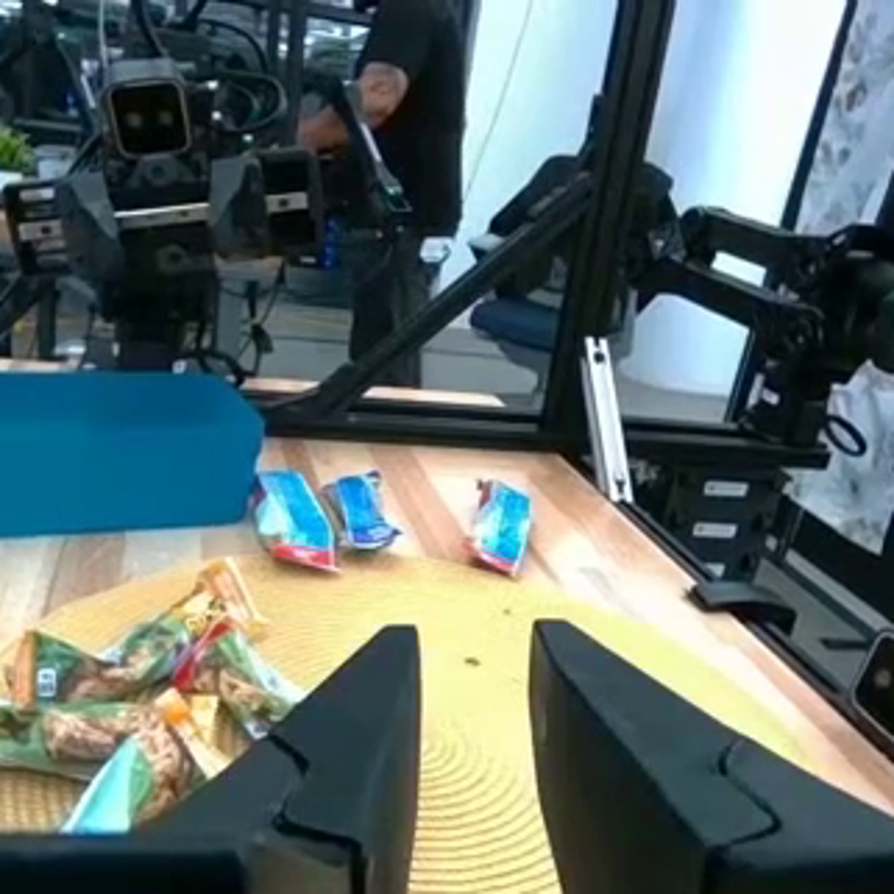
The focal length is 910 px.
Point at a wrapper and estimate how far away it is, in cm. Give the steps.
Position in the image: (296, 533)
Edge pixels: (256, 529), (327, 515)
Apparent size = √((327 - 256)² + (529 - 515)²) = 72 px
Real size ≈ 4.5 cm
Distance = focal length × real size / apparent size = 910 × 4.5 / 72 = 56.9 cm
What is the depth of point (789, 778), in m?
0.067
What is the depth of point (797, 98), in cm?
277.5
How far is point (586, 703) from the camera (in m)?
0.081
